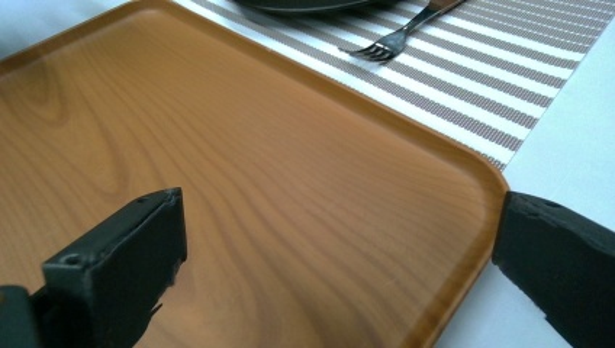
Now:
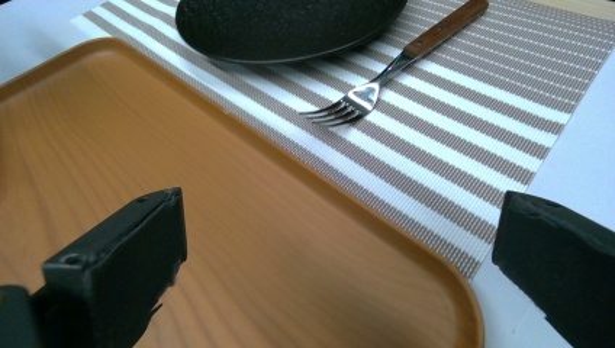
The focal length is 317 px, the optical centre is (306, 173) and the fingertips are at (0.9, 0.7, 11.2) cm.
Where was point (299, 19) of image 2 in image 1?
out of view
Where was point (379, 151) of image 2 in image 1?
[408, 83]
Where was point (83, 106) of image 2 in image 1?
[132, 53]
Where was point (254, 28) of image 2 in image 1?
out of view
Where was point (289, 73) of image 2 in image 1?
[321, 26]
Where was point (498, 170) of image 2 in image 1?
[518, 97]
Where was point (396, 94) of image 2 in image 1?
[422, 41]
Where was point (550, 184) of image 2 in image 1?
[568, 110]
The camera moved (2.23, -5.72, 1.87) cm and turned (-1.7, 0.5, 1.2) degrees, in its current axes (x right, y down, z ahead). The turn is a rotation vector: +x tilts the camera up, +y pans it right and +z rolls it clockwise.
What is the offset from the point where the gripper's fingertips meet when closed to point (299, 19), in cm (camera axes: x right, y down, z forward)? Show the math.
Same point in image 1: out of view, so can't triangulate
Estimated depth ≈ 28.1 cm
Right of the camera ≈ -0.7 cm
Down from the camera ≈ -13.8 cm
From the fingertips = (right, down, depth) − fingertips = (-0.7, -13.8, 28.1) − (0.9, 0.7, 11.2) = (-1.6, -14.5, 16.9) cm
Between the fingers? no
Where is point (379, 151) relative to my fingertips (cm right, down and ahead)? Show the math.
Same point in image 1: (408, 83)
Lens distortion: small
Without the rotation = (408, 83) rotated by (1.7, -0.5, -1.2) degrees = (404, 71)
Shift in y = 71 − 151 = -80 px
Pixels from centre = 71 − 173 = -102 px
Depth = (focal length × move down − pixels from centre × move ahead) ÷ shift = (317 × (-5.72) − (-102) × 1.87) ÷ (-80) = (-1813.24 − (-190.74)) ÷ (-80) = -1622.5 ÷ (-80) = 20.3 cm
Right of the camera = (x − centre x) × depth ÷ focal length = (379 − 306) × 20.3 ÷ 317 = 4.7 cm
Down from the camera = (y − centre y) × depth ÷ focal length = (151 − 173) × 20.3 ÷ 317 = -1.4 cm
From the fingertips = (right, down, depth) − fingertips = (4.7, -1.4, 20.3) − (0.9, 0.7, 11.2) = (3.8, -2.1, 9.1) cm
Between the fingers? no
